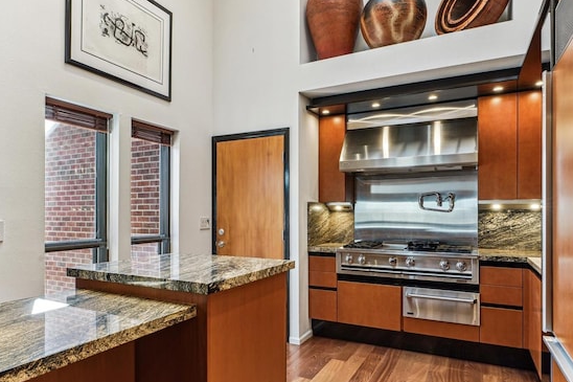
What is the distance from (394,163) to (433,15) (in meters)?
1.54

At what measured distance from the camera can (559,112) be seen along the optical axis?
144 cm

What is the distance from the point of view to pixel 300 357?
3188 mm

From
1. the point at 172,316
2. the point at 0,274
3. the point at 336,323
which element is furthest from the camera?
the point at 336,323

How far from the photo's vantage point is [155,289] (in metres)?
1.53

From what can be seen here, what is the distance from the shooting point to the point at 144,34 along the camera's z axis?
3208 millimetres

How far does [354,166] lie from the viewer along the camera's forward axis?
3.65 m

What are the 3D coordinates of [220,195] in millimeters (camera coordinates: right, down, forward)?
(-698, 46, 3989)

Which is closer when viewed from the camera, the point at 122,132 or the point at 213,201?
the point at 122,132

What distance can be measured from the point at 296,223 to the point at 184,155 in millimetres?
1260

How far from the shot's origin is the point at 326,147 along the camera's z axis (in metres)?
3.98

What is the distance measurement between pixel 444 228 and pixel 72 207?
3267 millimetres

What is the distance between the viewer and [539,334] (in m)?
2.52

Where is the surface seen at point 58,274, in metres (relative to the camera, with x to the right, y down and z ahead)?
(-1.58, 0.58, 2.58)

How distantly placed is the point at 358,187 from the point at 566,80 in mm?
2817

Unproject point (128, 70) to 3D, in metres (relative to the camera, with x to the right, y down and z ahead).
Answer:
(-1.27, -0.96, 3.05)

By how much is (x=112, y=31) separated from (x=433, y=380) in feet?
11.5

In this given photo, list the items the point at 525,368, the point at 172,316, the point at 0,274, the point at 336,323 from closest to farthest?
the point at 172,316 < the point at 0,274 < the point at 525,368 < the point at 336,323

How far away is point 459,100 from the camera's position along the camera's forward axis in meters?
3.50

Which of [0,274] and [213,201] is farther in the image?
[213,201]

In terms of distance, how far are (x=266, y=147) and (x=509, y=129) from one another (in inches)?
83.0

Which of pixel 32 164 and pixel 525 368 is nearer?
pixel 32 164

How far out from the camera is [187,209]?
370cm
